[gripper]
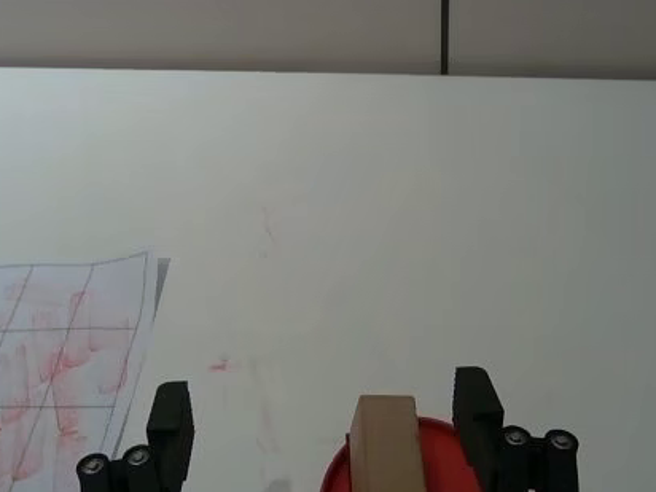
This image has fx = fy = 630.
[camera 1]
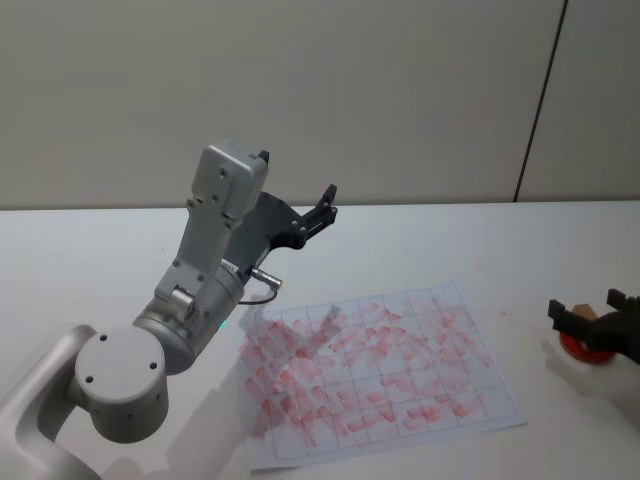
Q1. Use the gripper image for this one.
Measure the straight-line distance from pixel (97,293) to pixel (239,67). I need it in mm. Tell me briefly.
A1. About 196 mm, straight-line.

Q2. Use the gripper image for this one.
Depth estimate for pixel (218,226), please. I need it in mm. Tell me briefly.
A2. 316 mm, roughly.

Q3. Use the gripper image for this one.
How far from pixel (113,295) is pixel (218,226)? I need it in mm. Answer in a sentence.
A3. The distance is about 61 mm.

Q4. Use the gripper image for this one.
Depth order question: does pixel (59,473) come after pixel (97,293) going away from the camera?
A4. Nope.

